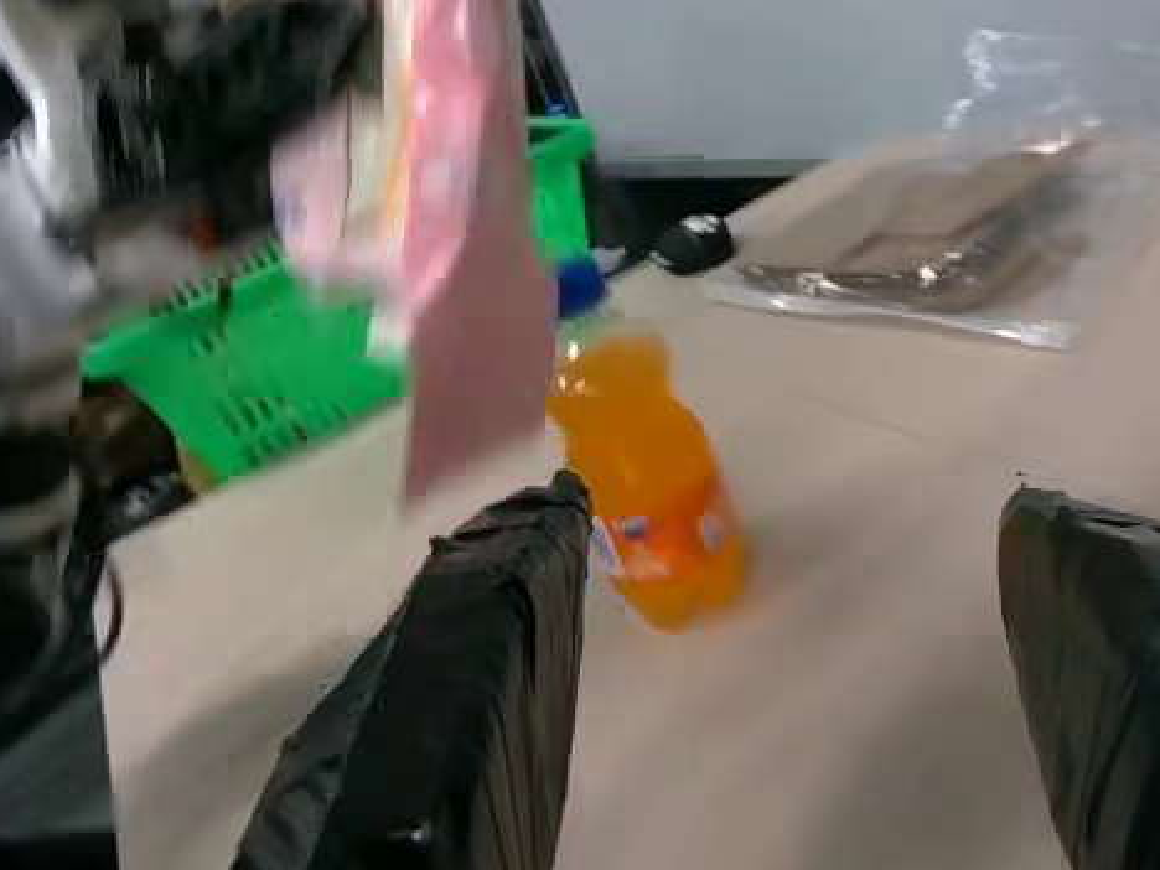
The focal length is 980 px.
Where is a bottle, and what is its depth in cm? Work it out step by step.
Location: (650, 474)
Edge pixels: (568, 263), (692, 618)
Size in the image = sqrt((692 - 568)^2 + (618 - 263)^2) = 376 px
True size ≈ 14.2 cm
Depth = focal length * true size / size in the image = 980 * 14.2 / 376 = 37.0 cm
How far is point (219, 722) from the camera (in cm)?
46.3
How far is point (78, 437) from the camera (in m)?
0.345
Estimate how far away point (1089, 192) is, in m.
0.565
